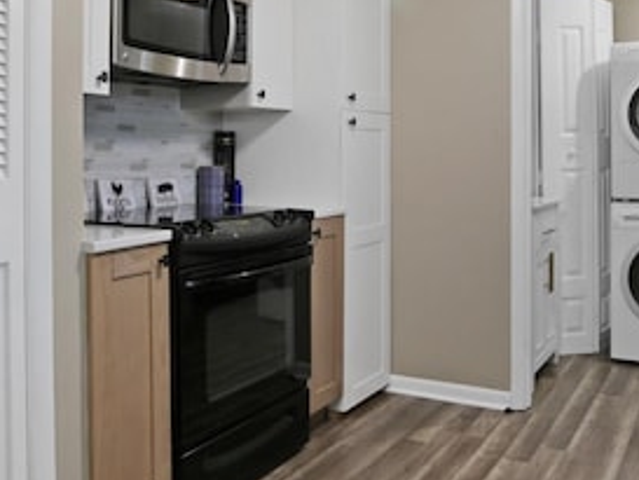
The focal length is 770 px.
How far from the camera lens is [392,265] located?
380 centimetres

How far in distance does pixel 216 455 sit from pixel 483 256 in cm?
158

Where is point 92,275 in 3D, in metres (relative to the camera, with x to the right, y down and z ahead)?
(-0.62, 0.09, 2.14)

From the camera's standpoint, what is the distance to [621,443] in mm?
3203

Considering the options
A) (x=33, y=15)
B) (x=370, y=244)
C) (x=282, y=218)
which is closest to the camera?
(x=33, y=15)

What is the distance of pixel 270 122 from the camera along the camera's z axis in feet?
11.3

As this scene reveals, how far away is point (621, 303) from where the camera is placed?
4.26 meters

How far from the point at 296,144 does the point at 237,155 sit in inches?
12.5

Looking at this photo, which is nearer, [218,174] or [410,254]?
[218,174]

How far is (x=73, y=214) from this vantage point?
6.82ft

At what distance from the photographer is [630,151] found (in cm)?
417

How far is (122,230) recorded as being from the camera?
241 cm

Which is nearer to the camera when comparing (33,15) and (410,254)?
(33,15)

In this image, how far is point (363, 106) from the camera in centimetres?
347

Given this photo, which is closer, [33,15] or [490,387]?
[33,15]

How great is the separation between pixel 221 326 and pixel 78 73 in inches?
38.9

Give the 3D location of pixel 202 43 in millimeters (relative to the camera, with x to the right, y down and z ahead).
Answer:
(-438, -740, 2811)

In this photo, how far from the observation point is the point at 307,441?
3.22 meters

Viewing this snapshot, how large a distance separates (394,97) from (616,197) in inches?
57.2

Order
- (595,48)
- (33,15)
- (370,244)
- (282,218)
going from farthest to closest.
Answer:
(595,48), (370,244), (282,218), (33,15)

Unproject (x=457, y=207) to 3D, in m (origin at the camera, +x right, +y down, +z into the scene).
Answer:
(0.65, -0.17, 3.63)

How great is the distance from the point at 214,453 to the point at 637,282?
8.75 feet

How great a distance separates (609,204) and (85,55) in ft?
10.7
